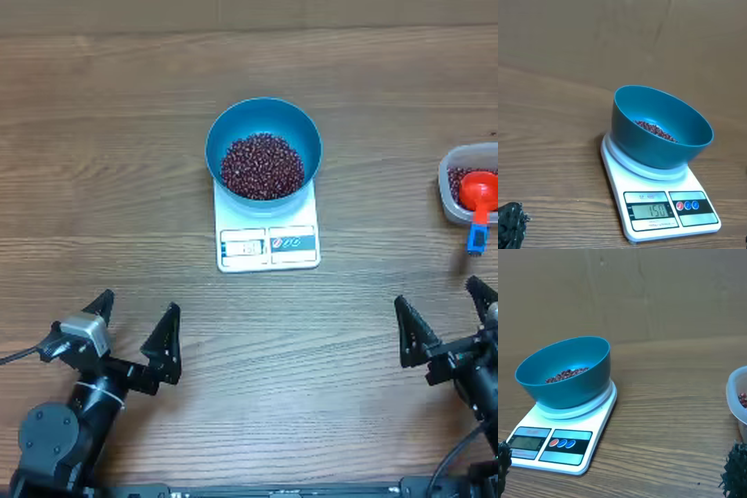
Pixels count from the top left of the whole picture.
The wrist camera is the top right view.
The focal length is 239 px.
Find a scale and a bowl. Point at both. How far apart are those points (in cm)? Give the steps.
Scale: pixel (658, 212), depth ≈ 31.4 cm
Bowl: pixel (658, 137), depth ≈ 30.0 cm
Offset in the image plane ≈ 10.0 cm
Depth offset = 31.4 - 30.0 = 1.4 cm
Straight-line distance = sqrt(offset in the image plane^2 + depth offset^2) = sqrt(10.0^2 + 1.4^2) = 10.1 cm
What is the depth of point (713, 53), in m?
0.683
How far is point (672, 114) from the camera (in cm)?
44.8
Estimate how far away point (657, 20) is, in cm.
57.7
